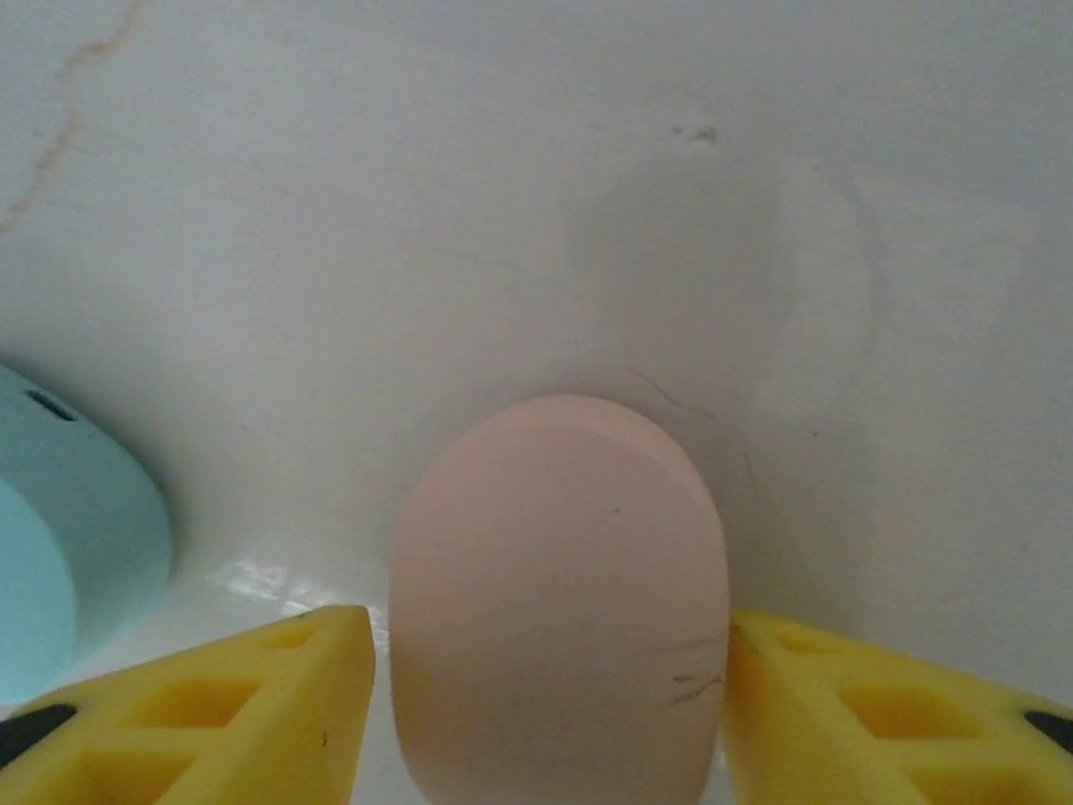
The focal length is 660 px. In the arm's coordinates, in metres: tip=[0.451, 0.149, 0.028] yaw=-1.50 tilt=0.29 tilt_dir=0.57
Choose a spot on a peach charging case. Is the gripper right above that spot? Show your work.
Peach charging case: pixel (562, 587)
Going straight down, the gripper lands at: (542, 638)
Error right in the picture ≈ 0.005 m
Error up in the picture ≈ 0.017 m
Picture right, in the arm's axes = (cos(yaw), sin(yaw)) = (cos(-1.50), sin(-1.50)) = (0.071, -0.997)
Picture up, in the arm's axes = (-sin(yaw), cos(yaw)) = (0.997, 0.071)
Move = error right * picture right + error up * picture up = 0.005 * (0.071, -0.997) + 0.017 * (0.997, 0.071) = (0.017, -0.004) m
Target = tip + move = (0.451, 0.149) + (0.017, -0.004) = (0.468, 0.145) m
Length of the move = sqrt(0.017^2 + (-0.004)^2) = 0.017 m
Lined up (within 0.02 m)? 0.017 < 0.02, so yes
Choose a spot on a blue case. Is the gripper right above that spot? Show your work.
Blue case: pixel (67, 555)
Going straight down, the gripper lands at: (542, 638)
Error right in the picture ≈ -0.062 m
Error up in the picture ≈ 0.013 m
Picture right, in the arm's axes = (cos(yaw), sin(yaw)) = (cos(-1.50), sin(-1.50)) = (0.071, -0.997)
Picture up, in the arm's axes = (-sin(yaw), cos(yaw)) = (0.997, 0.071)
Move = error right * picture right + error up * picture up = -0.062 * (0.071, -0.997) + 0.013 * (0.997, 0.071) = (0.009, 0.063) m
Target = tip + move = (0.451, 0.149) + (0.009, 0.063) = (0.460, 0.212) m
Length of the move = sqrt(0.009^2 + 0.063^2) = 0.064 m
Lined up (within 0.02 m)? 0.064 >= 0.02, so no
